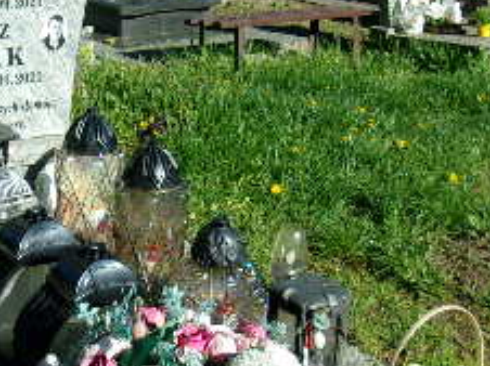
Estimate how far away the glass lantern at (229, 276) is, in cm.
242.0
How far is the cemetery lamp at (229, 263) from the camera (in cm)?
242.0
